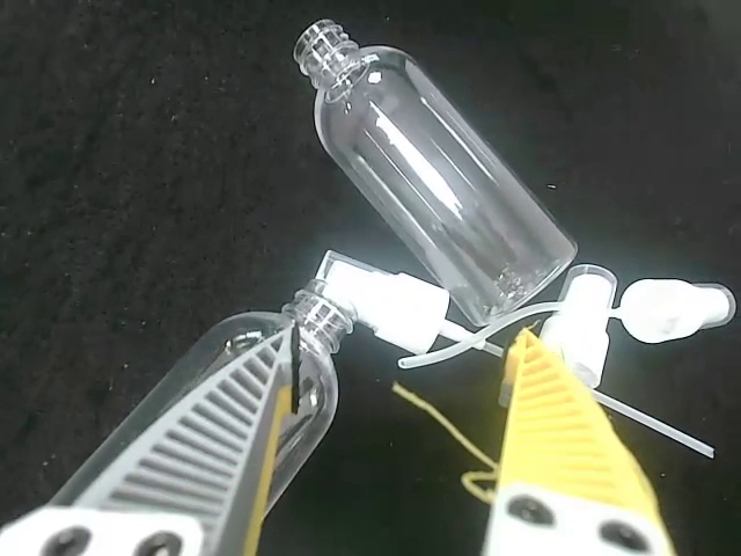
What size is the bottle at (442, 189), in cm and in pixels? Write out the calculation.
Real size ≈ 11.5 cm
Edges: (305, 30), (533, 294)
Size in the image = sqrt((533 - 305)^2 + (294 - 30)^2) = 349 px
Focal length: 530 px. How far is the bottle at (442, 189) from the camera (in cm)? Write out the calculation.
Distance = focal length * real size / size in the image = 530 * 11.5 / 349 = 17.5 cm
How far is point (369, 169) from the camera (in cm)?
17.8
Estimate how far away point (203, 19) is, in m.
0.209
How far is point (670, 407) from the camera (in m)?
0.201
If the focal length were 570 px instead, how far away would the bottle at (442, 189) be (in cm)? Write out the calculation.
Distance = focal length * real size / size in the image = 570 * 11.5 / 349 = 18.8 cm
